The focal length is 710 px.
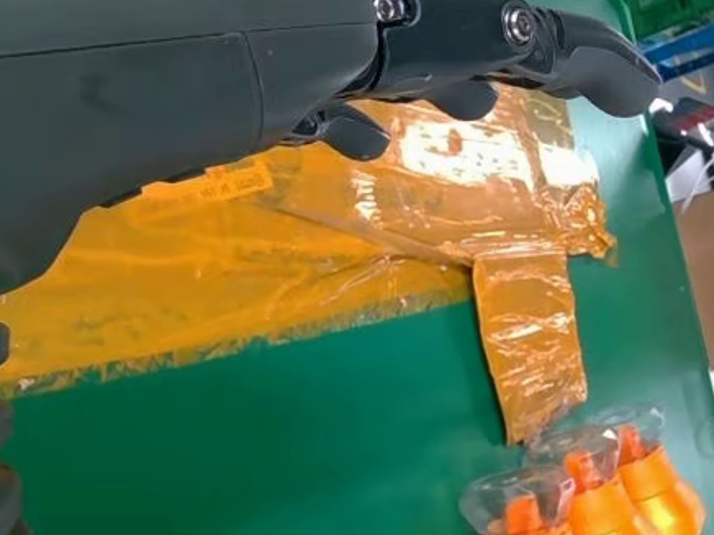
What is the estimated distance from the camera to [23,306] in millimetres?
239

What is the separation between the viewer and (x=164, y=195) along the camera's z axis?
281mm

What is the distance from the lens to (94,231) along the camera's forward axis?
25.9 cm

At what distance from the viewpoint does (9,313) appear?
0.236 metres

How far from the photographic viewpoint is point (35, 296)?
0.241 m
